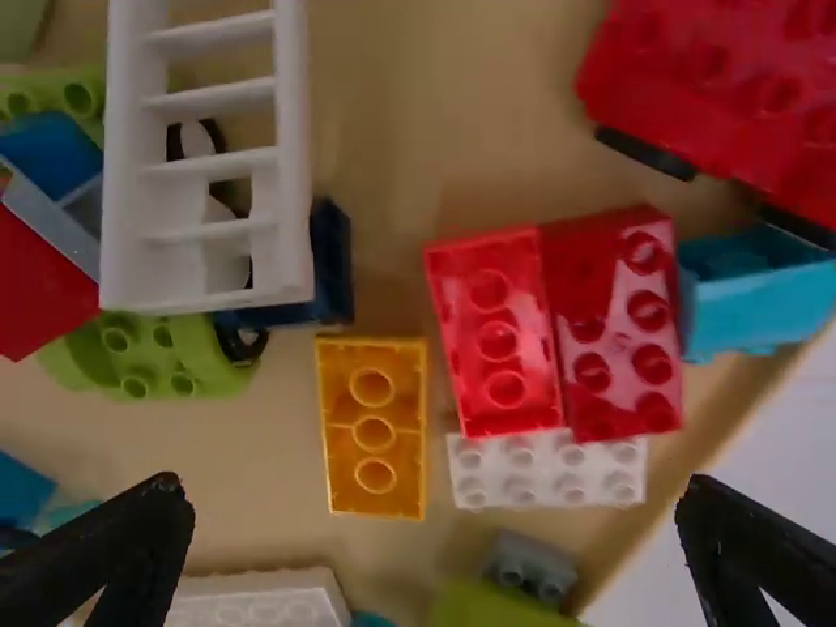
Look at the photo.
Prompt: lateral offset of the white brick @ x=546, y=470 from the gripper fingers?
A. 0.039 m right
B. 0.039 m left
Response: A

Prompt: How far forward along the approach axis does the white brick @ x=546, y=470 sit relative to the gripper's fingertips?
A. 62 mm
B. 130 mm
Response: A

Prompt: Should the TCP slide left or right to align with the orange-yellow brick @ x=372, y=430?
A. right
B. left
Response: B

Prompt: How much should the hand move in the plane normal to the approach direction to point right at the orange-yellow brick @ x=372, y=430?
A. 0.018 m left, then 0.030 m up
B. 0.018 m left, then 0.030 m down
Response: B

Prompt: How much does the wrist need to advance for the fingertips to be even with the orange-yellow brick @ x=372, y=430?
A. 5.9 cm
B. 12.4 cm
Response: A

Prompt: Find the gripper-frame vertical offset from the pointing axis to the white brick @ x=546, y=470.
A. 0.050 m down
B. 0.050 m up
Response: A

